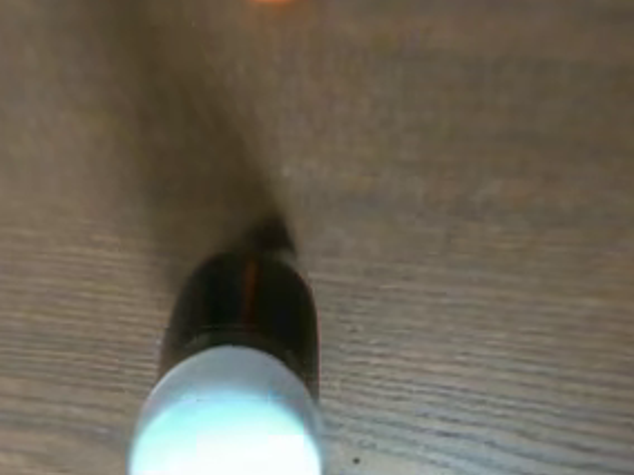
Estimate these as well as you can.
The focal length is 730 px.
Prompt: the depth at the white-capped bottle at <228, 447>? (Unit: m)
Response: Measured from the camera, the white-capped bottle at <228, 447> is 0.101 m away.

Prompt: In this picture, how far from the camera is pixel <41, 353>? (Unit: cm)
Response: The camera sees pixel <41, 353> at a depth of 21.2 cm.

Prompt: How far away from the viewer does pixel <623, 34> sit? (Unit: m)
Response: Pixel <623, 34> has a depth from the camera of 0.213 m.

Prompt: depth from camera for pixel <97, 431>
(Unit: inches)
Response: Relative to the camera, pixel <97, 431> sits at a depth of 8.5 in.

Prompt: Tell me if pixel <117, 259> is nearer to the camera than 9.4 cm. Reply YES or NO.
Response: NO

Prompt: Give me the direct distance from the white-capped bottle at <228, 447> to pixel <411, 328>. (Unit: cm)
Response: The distance from the white-capped bottle at <228, 447> to pixel <411, 328> is 12.3 cm.

